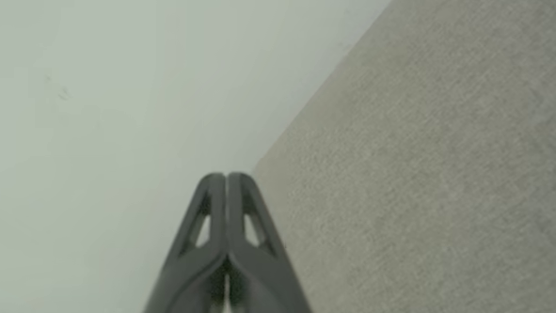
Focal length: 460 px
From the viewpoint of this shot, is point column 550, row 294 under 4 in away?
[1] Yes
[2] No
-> 2
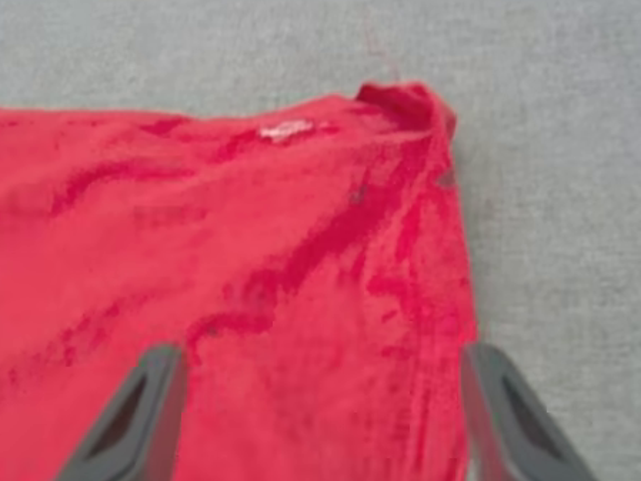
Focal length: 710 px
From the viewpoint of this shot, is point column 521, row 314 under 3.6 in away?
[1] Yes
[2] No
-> 2
